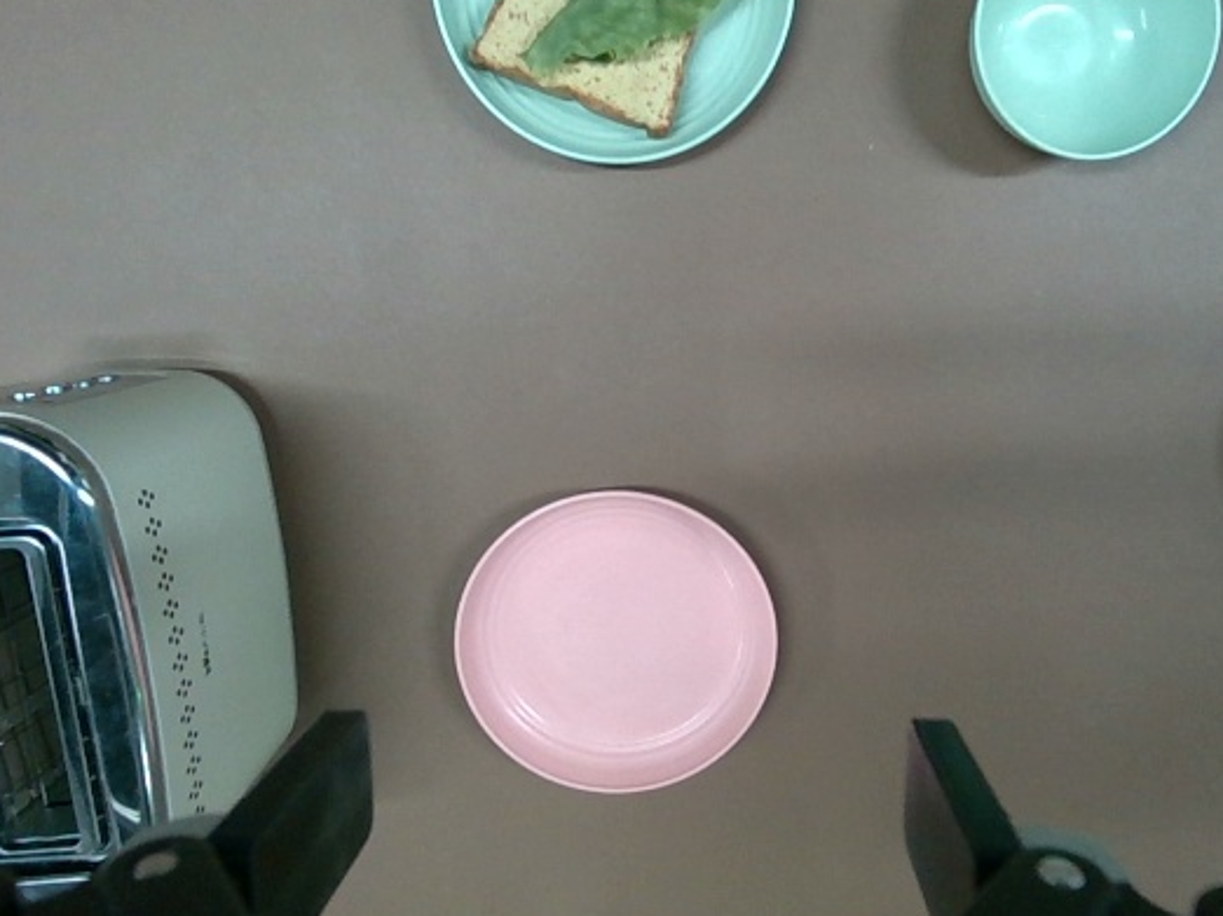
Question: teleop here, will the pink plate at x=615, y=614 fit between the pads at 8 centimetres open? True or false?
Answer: False

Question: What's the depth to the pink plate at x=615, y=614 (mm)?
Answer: Around 576 millimetres

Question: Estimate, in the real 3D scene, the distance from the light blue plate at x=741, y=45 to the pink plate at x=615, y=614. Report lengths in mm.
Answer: Around 350 millimetres

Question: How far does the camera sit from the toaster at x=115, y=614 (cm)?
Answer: Around 38.4 centimetres

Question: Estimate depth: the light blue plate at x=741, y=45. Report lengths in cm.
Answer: Around 51.2 centimetres

